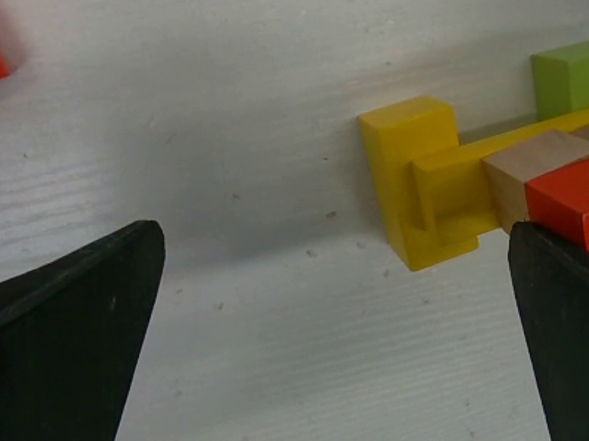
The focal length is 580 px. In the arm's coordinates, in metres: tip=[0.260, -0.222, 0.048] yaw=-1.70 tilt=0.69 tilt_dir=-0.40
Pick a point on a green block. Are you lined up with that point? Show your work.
Green block: pixel (583, 74)
Going straight down, the gripper lands at: (301, 210)
Gap right in the picture ≈ 0.089 m
Gap up in the picture ≈ 0.048 m
Picture right, in the arm's axes = (cos(yaw), sin(yaw)) = (cos(-1.70), sin(-1.70)) = (-0.129, -0.992)
Picture up, in the arm's axes = (-sin(yaw), cos(yaw)) = (0.992, -0.129)
Move = gap right × picture right + gap up × picture up = 0.089 × (-0.129, -0.992) + 0.048 × (0.992, -0.129) = (0.036, -0.094) m
Target = tip + move = (0.260, -0.222) + (0.036, -0.094) = (0.296, -0.316) m
Length of the move = √(0.036² + (-0.094)²) = 0.101 m
Lined up (within 0.02 m)? 0.101 ≥ 0.02, so no
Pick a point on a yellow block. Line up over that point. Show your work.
Yellow block: pixel (456, 200)
Going straight down, the gripper lands at: (301, 210)
Gap right in the picture ≈ 0.041 m
Gap up in the picture ≈ 0.011 m
Picture right, in the arm's axes = (cos(yaw), sin(yaw)) = (cos(-1.70), sin(-1.70)) = (-0.129, -0.992)
Picture up, in the arm's axes = (-sin(yaw), cos(yaw)) = (0.992, -0.129)
Move = gap right × picture right + gap up × picture up = 0.041 × (-0.129, -0.992) + 0.011 × (0.992, -0.129) = (0.006, -0.042) m
Target = tip + move = (0.260, -0.222) + (0.006, -0.042) = (0.266, -0.264) m
Length of the move = √(0.006² + (-0.042)²) = 0.042 m
Lined up already (within 0.02 m)? 0.042 ≥ 0.02, so no
